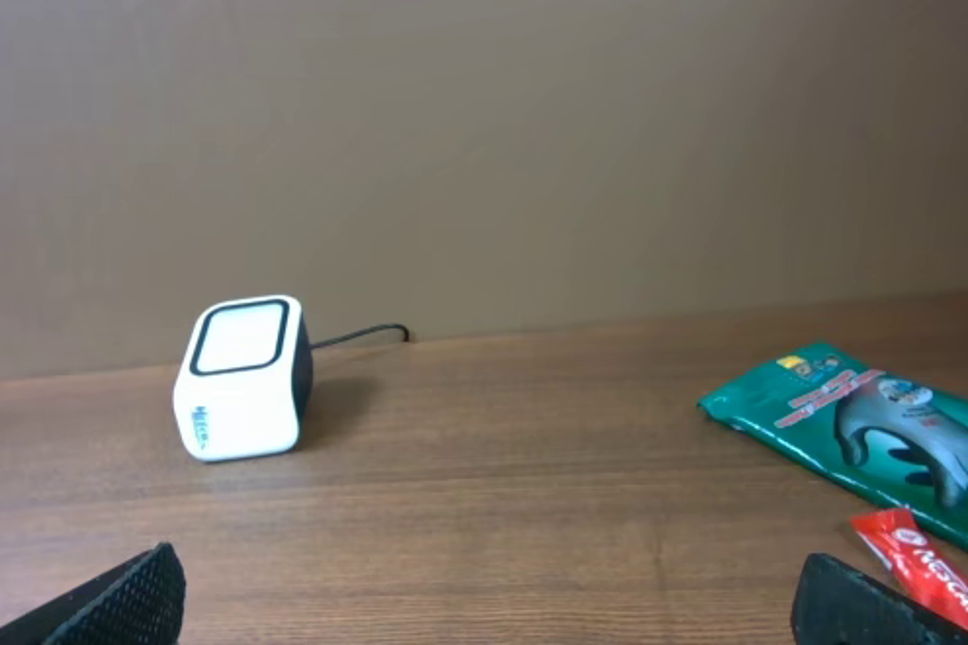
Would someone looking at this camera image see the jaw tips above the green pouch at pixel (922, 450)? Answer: No.
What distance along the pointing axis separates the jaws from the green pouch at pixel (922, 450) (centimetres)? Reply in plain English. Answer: The green pouch at pixel (922, 450): 25.1 cm.
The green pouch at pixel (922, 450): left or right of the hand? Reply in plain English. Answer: I'm going with right.
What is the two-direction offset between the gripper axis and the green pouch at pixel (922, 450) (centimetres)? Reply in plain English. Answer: Move 26.0 cm to the right and 14.2 cm down.
